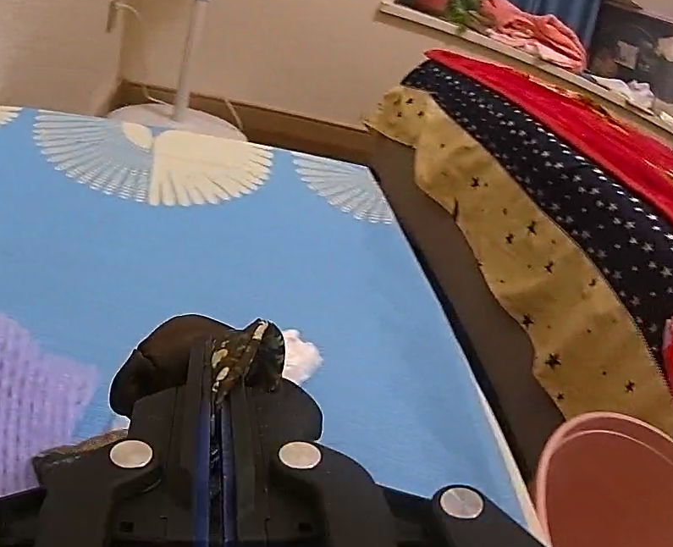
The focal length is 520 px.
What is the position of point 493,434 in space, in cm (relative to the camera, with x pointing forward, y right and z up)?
(32.2, 10.6, -10.5)

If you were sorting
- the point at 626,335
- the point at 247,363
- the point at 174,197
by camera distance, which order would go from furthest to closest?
the point at 626,335, the point at 174,197, the point at 247,363

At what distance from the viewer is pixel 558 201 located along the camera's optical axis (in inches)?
25.31

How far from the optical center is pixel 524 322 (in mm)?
672

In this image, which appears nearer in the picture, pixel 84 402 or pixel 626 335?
pixel 84 402

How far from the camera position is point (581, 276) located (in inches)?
22.74

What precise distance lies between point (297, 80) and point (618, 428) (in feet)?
4.577

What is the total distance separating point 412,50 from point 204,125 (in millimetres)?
732

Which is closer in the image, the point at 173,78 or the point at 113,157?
the point at 113,157

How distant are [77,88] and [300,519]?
41.80 inches

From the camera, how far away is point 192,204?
0.459 metres

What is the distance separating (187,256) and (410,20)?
4.620 ft

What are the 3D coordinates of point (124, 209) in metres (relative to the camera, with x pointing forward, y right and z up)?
(0.414, -0.178, 0.053)

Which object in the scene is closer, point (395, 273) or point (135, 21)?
point (395, 273)

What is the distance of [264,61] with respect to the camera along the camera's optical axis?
1471mm

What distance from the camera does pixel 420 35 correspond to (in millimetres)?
1546

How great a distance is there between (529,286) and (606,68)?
7.058 ft

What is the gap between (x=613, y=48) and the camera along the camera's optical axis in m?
2.153

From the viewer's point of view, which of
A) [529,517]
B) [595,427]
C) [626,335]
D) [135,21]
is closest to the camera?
[529,517]

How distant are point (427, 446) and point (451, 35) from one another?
1.545 m

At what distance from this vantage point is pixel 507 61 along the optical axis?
5.384ft

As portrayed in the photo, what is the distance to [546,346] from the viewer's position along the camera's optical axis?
60.4 centimetres

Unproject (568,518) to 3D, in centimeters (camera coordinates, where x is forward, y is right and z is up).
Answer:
(44.0, 24.1, -24.0)
